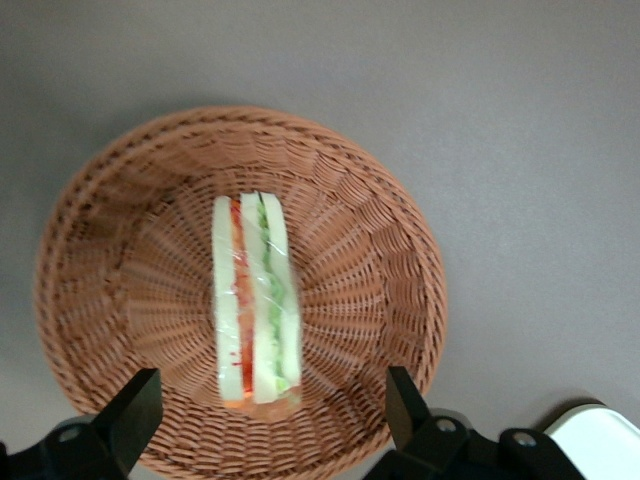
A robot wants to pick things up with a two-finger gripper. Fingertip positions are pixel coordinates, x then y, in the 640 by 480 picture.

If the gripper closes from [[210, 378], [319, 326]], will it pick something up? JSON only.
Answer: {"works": true}

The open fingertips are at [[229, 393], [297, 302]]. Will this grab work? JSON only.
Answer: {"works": false, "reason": "slips"}

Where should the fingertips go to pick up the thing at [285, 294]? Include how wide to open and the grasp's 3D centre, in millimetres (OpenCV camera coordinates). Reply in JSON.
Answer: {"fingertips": [[204, 363], [322, 335]], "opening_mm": 71, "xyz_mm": [-35, 61, 224]}

